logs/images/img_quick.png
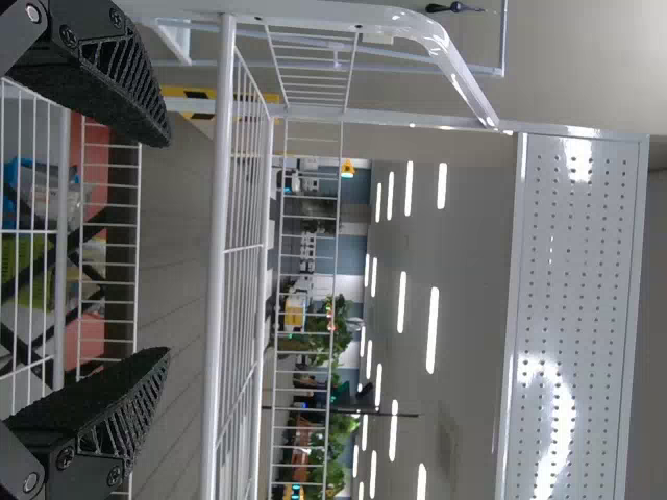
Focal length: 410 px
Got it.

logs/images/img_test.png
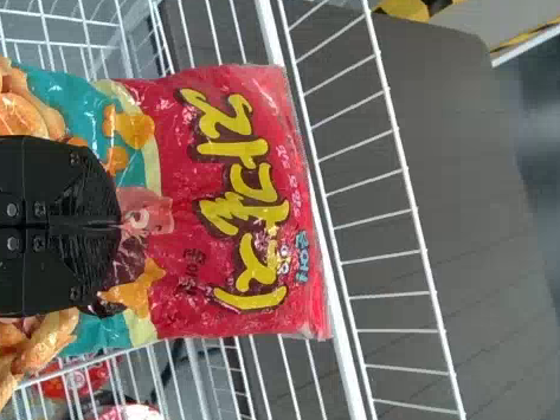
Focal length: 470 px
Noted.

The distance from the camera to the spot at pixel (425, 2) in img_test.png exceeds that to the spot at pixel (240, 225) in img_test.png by 1.17 m.
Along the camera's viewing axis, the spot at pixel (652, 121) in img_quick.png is 1.54 m out.
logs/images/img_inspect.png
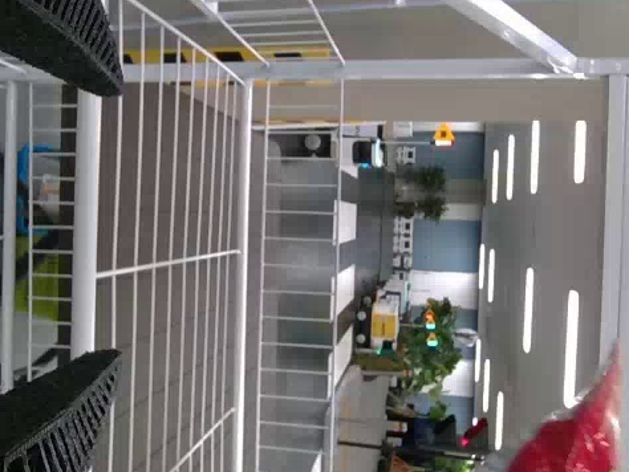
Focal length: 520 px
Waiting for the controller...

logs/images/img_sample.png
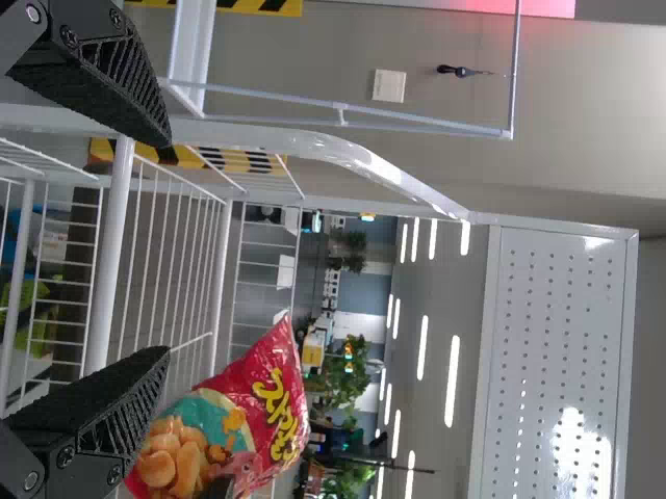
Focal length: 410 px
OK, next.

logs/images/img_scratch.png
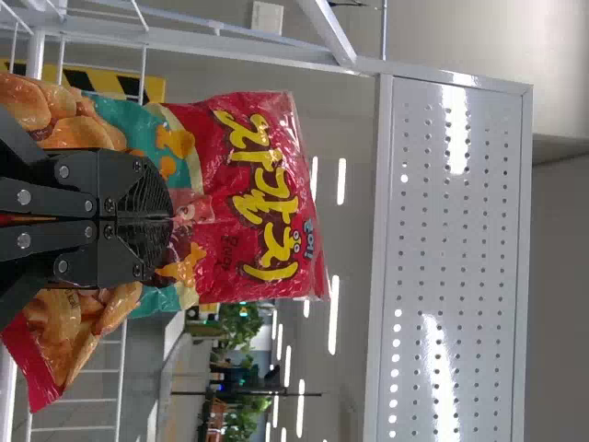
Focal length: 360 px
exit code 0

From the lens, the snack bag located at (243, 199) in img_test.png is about 0.23 m away.
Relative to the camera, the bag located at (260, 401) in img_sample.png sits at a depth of 0.41 m.
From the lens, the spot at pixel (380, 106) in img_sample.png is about 1.57 m away.
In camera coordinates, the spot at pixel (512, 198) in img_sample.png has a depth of 1.70 m.
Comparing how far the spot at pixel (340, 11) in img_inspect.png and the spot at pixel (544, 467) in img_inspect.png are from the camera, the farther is the spot at pixel (340, 11) in img_inspect.png.
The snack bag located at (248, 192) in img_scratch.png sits 0.23 m from the camera.
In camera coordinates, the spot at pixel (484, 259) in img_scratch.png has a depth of 0.41 m.
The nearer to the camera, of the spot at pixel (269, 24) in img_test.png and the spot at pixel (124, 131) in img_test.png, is the spot at pixel (124, 131) in img_test.png.
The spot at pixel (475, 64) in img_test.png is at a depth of 0.96 m.
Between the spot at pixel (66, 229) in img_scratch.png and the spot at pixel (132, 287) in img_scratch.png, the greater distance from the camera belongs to the spot at pixel (132, 287) in img_scratch.png.
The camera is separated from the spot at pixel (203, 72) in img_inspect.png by 0.53 m.
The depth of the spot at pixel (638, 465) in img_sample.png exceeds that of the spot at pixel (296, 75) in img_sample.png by 0.49 m.
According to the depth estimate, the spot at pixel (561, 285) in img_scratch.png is 1.74 m from the camera.
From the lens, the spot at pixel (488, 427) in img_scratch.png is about 0.40 m away.
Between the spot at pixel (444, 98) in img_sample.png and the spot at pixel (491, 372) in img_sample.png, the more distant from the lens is the spot at pixel (444, 98) in img_sample.png.
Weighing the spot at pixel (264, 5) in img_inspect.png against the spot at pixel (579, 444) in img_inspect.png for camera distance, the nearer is the spot at pixel (579, 444) in img_inspect.png.
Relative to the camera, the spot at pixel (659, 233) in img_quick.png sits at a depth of 1.79 m.
